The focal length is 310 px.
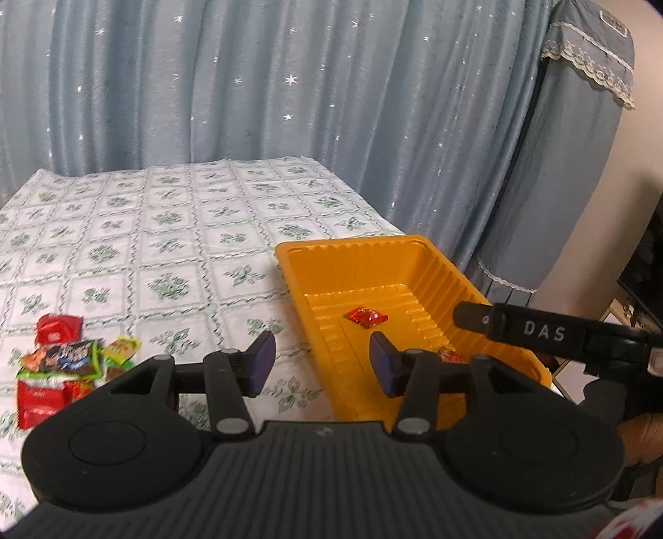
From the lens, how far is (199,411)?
0.233 metres

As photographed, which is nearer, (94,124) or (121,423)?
(121,423)

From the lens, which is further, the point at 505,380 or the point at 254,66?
the point at 254,66

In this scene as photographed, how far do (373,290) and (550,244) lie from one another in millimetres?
1093

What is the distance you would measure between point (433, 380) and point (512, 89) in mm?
1348

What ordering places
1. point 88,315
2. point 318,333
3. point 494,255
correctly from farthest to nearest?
point 494,255 → point 88,315 → point 318,333

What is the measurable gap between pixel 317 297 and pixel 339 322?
4.6 cm

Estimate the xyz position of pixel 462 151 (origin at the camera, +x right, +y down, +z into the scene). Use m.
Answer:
(0.570, -0.454, 1.123)

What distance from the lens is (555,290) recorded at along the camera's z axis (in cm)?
125.6

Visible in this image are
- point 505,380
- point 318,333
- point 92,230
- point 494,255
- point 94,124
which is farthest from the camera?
point 494,255

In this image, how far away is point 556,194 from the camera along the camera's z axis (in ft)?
3.035

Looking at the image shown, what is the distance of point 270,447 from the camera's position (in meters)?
0.053

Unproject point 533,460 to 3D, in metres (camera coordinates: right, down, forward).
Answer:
(0.041, 0.039, 0.041)

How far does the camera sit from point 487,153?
43.84 inches

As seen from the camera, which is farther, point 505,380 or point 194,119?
point 194,119

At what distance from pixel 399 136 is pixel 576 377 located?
4.071 feet

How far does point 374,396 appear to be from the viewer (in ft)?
0.912

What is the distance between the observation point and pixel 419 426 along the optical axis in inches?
2.35

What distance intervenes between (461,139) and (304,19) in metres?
0.791

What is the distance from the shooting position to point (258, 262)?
1.361ft

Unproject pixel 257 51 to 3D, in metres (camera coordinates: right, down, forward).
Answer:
(-0.167, -0.533, 0.638)

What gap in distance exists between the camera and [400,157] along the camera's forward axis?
36.64 inches

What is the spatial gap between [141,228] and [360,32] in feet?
2.571
